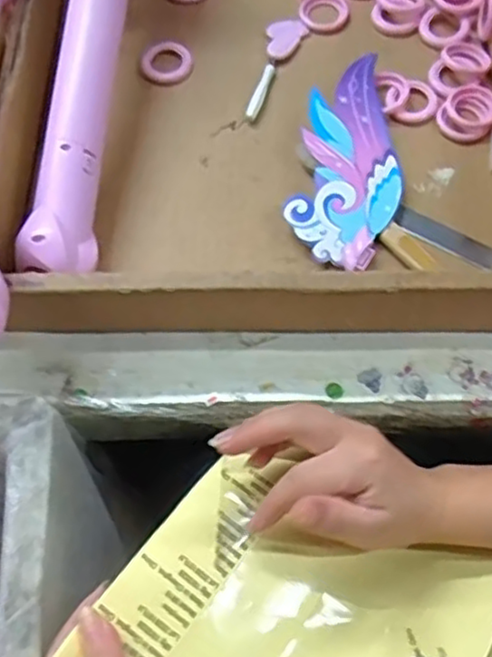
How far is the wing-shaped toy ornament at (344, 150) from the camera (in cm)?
47.4
